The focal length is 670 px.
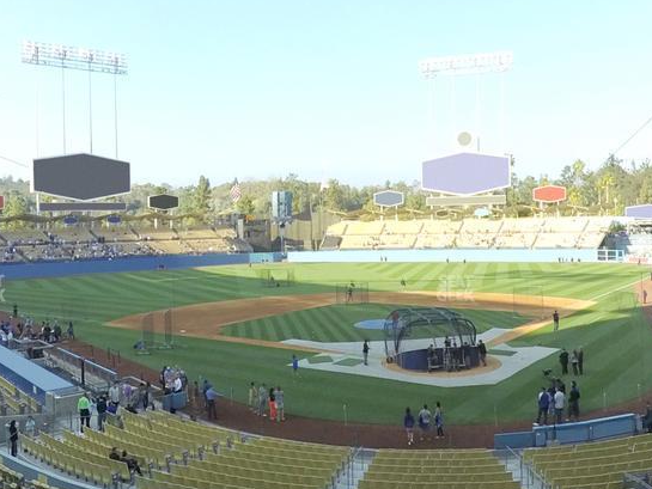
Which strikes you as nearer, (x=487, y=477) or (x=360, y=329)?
(x=487, y=477)

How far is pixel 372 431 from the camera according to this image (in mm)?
19920

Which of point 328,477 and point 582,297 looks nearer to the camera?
point 328,477

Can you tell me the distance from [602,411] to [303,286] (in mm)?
39892

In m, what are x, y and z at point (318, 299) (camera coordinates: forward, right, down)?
(49.72, -0.53, 4.10)

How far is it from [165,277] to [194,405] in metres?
48.2

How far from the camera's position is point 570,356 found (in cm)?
2711

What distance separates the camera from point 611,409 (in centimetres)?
2099

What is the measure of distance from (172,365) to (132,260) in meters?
52.2

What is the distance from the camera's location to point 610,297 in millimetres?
45475

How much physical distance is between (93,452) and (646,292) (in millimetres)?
42647

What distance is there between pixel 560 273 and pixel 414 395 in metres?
44.7

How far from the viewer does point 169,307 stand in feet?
155

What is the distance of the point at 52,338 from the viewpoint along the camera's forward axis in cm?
3408

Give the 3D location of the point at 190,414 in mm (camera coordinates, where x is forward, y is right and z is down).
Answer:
(21862, -4387, 5518)

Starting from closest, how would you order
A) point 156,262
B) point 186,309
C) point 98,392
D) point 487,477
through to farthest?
point 487,477 < point 98,392 < point 186,309 < point 156,262

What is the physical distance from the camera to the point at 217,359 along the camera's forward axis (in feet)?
98.0

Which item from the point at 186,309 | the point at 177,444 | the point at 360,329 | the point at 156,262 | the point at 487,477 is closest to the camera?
the point at 487,477

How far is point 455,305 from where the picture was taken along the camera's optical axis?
1754 inches

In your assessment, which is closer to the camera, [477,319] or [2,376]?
[2,376]

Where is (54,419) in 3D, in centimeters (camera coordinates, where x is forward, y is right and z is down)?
(1930, -775, 499)

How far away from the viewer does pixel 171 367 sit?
91.8 ft

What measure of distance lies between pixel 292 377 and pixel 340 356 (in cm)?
371
